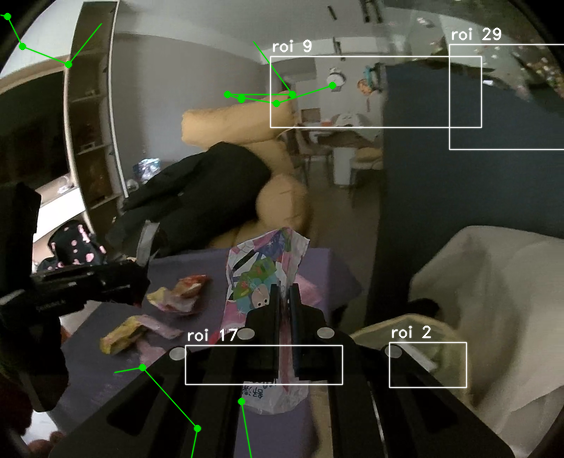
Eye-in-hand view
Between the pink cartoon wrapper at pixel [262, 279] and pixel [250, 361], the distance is 0.07 m.
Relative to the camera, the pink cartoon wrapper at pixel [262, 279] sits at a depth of 0.14 m.
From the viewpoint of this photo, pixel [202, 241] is 0.63 m away.
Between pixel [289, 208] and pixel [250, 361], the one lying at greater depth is pixel [289, 208].
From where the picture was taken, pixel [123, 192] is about 1.55 m away.
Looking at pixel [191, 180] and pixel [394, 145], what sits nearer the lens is pixel [394, 145].
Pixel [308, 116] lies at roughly 4.57 m from the camera.
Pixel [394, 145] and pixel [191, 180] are 0.75 m apart.
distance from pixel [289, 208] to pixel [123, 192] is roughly 1.76 m
